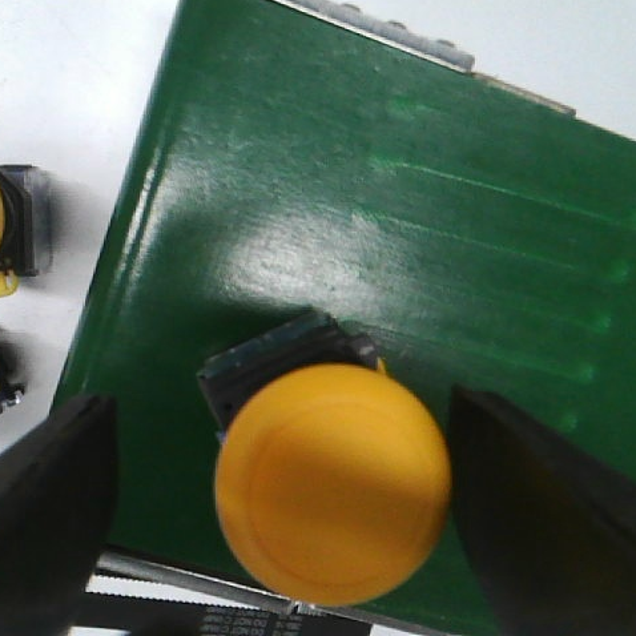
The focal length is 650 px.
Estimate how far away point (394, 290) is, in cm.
17.8
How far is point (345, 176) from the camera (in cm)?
17.4
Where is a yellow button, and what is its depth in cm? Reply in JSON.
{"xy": [331, 470], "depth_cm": 11.0}
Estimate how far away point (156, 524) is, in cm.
17.7
